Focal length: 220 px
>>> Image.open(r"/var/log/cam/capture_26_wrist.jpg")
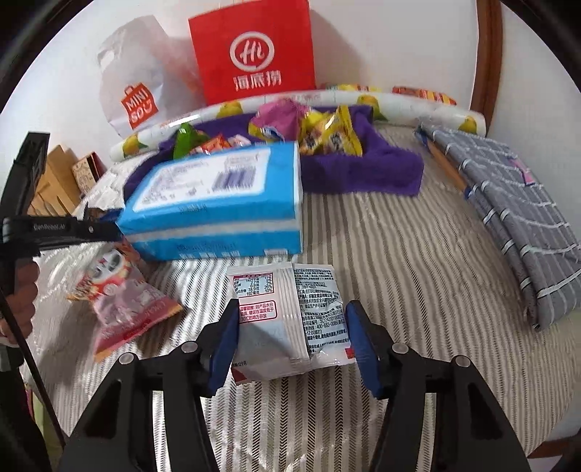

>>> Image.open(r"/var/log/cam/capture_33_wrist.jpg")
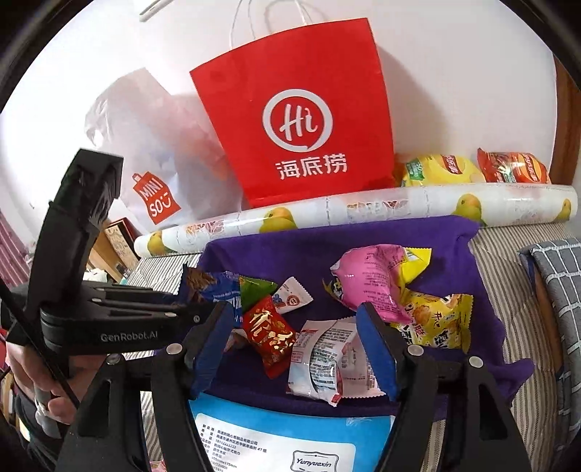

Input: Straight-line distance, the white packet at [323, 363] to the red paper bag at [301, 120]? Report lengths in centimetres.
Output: ~25.1 centimetres
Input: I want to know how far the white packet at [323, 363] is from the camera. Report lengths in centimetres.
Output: ~14.7 centimetres
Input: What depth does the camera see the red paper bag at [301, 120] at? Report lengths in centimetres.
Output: ~23.4 centimetres
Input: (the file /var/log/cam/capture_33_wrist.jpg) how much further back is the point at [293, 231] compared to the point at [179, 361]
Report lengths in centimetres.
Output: ~21.4 centimetres
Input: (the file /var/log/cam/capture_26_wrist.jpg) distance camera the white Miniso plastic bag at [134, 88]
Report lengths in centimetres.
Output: ~28.4 centimetres
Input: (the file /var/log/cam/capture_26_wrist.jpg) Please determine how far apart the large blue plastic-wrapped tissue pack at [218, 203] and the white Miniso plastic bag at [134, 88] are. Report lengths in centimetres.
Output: ~44.2 centimetres
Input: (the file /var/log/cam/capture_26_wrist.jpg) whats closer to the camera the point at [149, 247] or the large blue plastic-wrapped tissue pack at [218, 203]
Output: the large blue plastic-wrapped tissue pack at [218, 203]
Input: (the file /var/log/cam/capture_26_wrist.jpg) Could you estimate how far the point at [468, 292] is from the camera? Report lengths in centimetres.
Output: ~13.7 centimetres
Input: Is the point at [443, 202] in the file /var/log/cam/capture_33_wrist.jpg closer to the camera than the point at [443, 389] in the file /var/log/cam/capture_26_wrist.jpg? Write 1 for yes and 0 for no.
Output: 0
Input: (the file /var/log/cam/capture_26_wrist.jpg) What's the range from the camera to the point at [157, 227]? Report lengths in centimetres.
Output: ~15.0 centimetres
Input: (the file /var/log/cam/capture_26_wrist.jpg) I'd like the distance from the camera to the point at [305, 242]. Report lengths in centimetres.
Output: ~18.5 centimetres
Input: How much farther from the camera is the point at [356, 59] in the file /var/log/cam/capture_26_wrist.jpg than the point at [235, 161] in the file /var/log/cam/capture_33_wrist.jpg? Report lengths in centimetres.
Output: 7.7 centimetres
